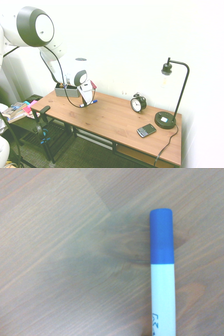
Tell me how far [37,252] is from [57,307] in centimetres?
4.2

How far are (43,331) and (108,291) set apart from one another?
0.05m

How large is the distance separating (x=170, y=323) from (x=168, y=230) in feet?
0.19

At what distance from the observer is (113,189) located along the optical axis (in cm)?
15.3

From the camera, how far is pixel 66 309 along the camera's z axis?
15.2 centimetres

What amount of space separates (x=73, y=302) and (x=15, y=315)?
0.139 feet

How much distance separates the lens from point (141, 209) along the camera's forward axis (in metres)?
0.15

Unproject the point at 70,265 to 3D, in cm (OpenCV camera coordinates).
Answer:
(-3.0, 1.1, 15.3)

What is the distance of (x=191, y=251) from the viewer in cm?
15.0

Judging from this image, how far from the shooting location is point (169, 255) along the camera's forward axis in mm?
135

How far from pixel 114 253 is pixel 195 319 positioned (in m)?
0.07

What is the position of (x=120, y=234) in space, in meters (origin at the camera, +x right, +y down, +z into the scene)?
(0.006, -0.011, 0.152)

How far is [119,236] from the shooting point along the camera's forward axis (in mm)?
152

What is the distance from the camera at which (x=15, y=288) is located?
154 mm

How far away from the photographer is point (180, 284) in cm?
14.9

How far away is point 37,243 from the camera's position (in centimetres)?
15.4

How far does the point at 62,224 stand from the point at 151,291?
3.09 inches

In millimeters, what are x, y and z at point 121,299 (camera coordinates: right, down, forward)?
(7, 35, 150)
